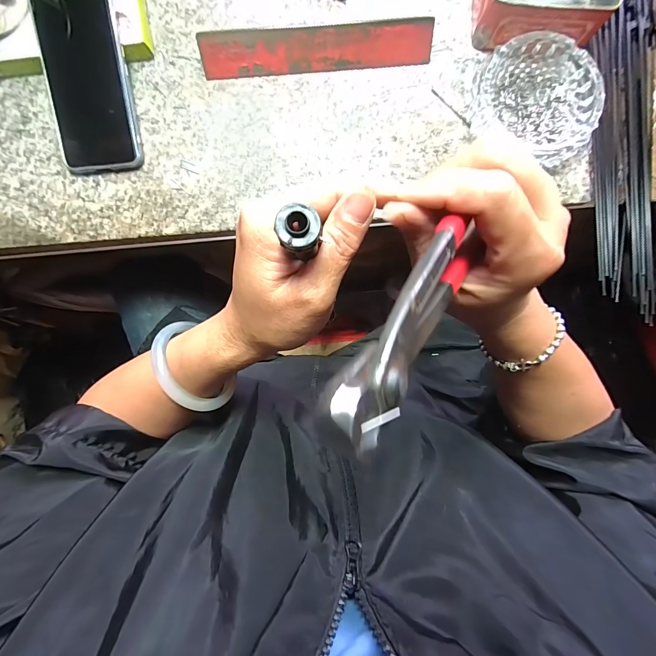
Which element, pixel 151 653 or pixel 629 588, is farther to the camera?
pixel 629 588

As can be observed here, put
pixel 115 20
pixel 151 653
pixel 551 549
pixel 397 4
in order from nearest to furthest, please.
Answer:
pixel 151 653 → pixel 551 549 → pixel 115 20 → pixel 397 4

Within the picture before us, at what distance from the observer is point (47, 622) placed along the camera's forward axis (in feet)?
0.464

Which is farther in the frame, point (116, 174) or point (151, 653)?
point (116, 174)

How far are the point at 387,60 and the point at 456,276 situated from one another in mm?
315

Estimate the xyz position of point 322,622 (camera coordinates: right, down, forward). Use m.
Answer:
(-0.002, 0.140, 0.156)

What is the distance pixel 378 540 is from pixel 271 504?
7.0 centimetres

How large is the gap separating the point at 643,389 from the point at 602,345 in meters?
0.258

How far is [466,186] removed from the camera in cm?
12.8

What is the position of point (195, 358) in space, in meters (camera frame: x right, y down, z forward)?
(-0.082, 0.019, 0.203)

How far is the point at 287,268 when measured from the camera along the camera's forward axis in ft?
0.511

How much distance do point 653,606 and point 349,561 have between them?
0.505ft

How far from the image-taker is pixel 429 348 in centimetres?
47.8

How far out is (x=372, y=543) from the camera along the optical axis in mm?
195

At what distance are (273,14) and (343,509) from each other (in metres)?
0.467

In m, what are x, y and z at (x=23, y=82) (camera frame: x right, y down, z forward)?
(-0.311, -0.251, 0.336)

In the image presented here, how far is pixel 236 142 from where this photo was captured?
1.113ft

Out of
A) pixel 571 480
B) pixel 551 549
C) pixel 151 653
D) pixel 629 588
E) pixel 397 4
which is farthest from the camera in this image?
pixel 397 4

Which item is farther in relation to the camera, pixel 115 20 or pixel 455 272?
pixel 115 20

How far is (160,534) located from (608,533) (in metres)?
0.277

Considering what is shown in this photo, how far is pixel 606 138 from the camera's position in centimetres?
35.8

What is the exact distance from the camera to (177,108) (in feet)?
1.112

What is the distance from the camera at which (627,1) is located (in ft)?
1.144
